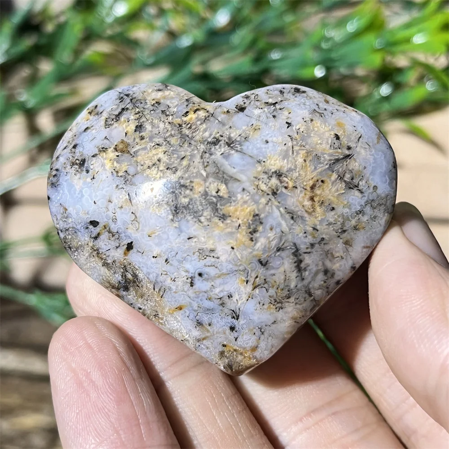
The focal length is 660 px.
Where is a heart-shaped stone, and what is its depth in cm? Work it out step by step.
Position in the image: (223, 208)
Endpoints: (50, 202), (390, 216)
Size in pixels = sqrt((390 - 50)**2 + (216 - 202)**2) = 340 px
Physical size ~ 5.8 cm
Distance from the camera = focal length * physical size / size in pixels = 660 * 5.8 / 340 = 11.3 cm
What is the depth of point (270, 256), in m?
0.112
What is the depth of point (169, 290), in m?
0.114
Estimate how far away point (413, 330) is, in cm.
11.0
